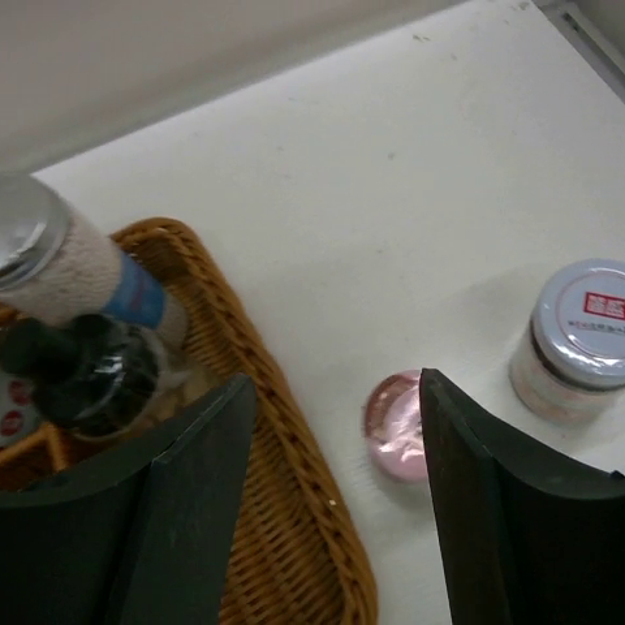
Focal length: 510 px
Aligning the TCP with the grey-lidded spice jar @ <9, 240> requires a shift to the left.
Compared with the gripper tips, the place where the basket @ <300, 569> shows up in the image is lower.
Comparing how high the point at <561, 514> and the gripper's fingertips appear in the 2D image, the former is lower.
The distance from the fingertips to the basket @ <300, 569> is 19.2 centimetres.
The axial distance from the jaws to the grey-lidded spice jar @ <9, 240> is 9.2 centimetres.
